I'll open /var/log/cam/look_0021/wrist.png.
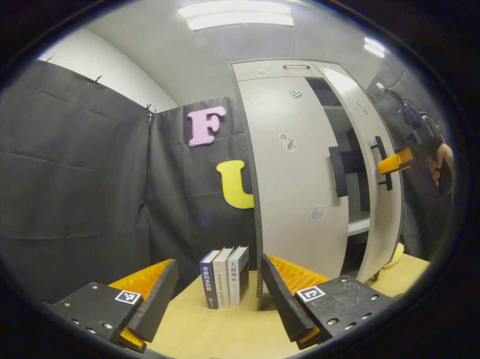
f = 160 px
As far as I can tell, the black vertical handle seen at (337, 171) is 35.6 cm from the camera.
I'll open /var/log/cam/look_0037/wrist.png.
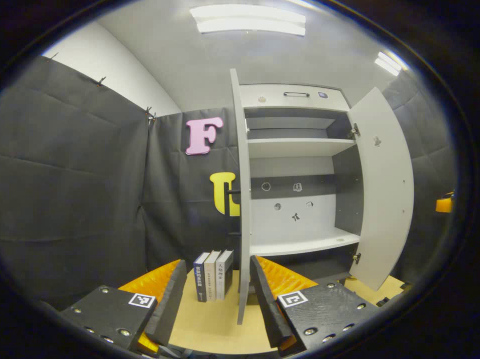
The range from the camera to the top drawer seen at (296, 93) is 52.6 cm.
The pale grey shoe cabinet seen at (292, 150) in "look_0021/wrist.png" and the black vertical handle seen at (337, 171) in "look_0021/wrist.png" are 14.3 cm apart.
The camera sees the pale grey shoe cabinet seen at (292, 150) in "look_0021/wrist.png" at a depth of 42.4 cm.
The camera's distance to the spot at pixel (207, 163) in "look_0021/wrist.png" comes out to 101.5 cm.
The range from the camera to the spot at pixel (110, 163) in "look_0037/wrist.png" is 72.7 cm.
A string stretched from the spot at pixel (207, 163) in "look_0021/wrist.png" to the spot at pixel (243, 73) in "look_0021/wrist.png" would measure 67.3 cm.
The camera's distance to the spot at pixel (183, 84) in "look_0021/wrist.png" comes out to 189.1 cm.
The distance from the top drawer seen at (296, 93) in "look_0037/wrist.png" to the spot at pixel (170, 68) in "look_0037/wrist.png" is 192.2 cm.
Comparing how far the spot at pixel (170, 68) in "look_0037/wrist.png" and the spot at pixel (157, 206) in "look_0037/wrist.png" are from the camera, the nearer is the spot at pixel (157, 206) in "look_0037/wrist.png".
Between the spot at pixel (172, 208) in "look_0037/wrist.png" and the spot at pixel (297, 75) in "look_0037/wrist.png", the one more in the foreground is the spot at pixel (172, 208) in "look_0037/wrist.png".
